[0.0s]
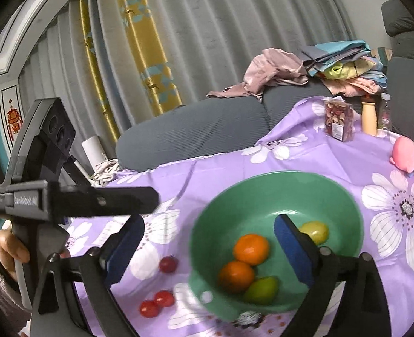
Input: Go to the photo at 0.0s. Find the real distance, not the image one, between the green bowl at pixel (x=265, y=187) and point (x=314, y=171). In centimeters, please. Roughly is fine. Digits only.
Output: 16
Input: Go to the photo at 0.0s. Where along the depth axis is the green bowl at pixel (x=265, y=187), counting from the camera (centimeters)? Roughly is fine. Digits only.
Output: 25
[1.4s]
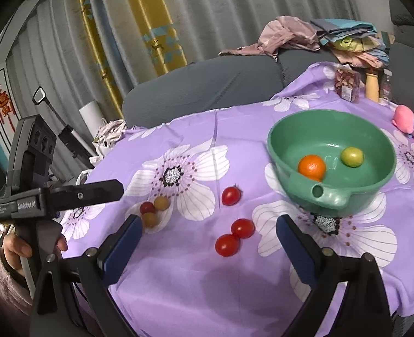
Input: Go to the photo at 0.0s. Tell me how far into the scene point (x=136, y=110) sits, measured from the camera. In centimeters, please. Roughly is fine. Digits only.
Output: 109
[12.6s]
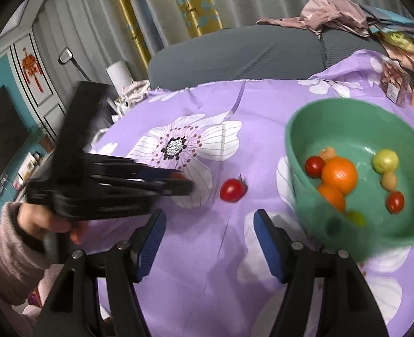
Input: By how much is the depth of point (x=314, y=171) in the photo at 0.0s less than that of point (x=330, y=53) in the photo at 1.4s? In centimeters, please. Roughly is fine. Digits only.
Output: 10
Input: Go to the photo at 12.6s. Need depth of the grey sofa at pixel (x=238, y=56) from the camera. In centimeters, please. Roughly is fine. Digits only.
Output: 50
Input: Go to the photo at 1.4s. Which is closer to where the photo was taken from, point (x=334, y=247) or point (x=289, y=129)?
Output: point (x=334, y=247)
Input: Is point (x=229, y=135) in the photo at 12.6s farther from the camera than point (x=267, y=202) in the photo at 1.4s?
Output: Yes
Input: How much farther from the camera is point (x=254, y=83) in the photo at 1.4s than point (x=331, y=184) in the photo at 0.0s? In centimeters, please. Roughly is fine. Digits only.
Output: 40
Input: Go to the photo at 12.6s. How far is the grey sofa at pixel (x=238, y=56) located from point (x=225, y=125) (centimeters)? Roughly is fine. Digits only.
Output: 41
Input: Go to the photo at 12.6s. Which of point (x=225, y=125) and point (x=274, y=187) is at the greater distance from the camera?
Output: point (x=225, y=125)
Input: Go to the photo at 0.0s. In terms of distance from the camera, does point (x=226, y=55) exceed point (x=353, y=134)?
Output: Yes
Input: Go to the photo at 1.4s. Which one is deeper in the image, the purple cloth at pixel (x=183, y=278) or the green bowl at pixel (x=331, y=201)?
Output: purple cloth
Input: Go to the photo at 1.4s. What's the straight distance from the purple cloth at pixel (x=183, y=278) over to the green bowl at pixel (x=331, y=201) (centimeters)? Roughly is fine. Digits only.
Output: 18
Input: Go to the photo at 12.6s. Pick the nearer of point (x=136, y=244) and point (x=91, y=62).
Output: point (x=136, y=244)
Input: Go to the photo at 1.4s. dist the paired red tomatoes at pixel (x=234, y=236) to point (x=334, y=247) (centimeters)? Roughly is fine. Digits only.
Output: 12
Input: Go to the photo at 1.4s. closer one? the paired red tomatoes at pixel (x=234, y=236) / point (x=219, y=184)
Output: paired red tomatoes at pixel (x=234, y=236)
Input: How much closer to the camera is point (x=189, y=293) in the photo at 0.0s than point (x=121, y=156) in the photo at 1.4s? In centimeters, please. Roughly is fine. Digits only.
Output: 39
